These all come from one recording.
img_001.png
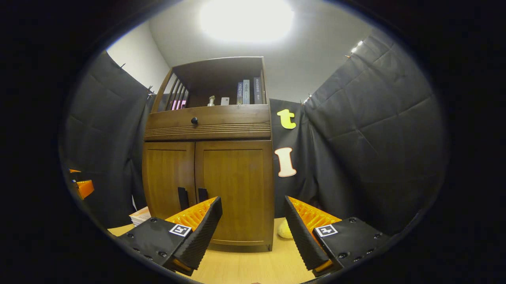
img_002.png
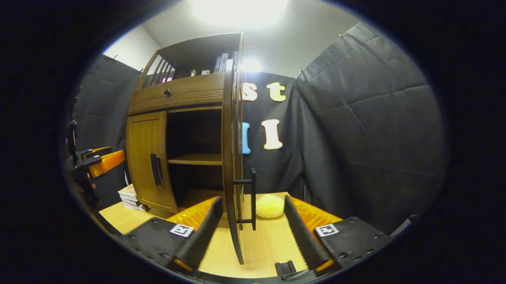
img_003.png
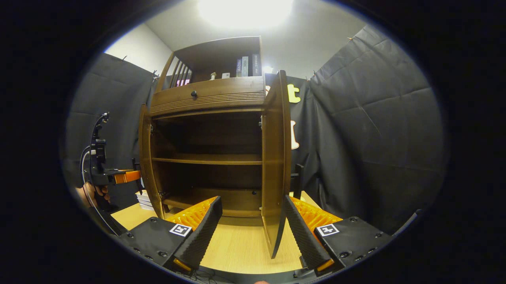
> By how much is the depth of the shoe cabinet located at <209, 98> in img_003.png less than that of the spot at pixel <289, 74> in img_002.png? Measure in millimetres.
896 mm
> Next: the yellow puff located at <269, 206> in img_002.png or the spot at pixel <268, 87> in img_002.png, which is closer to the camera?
The yellow puff located at <269, 206> in img_002.png
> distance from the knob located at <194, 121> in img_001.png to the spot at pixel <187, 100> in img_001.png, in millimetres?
573 mm
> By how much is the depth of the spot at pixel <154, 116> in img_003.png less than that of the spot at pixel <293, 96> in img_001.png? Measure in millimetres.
1113 mm
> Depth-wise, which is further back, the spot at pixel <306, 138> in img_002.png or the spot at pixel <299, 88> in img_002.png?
The spot at pixel <299, 88> in img_002.png
